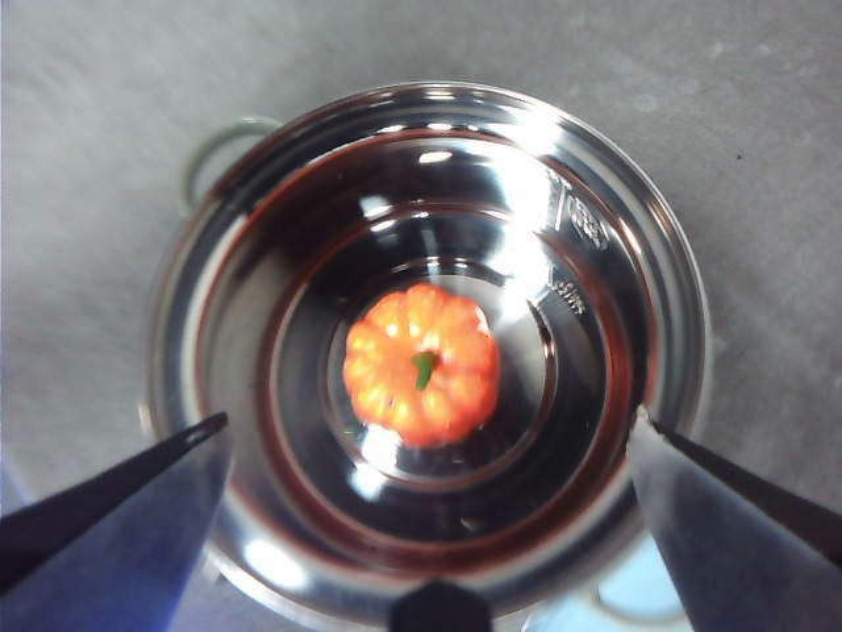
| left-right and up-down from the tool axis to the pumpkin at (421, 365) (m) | 0.004 to the left, 0.046 down |
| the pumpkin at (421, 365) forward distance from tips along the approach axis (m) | 0.126 |
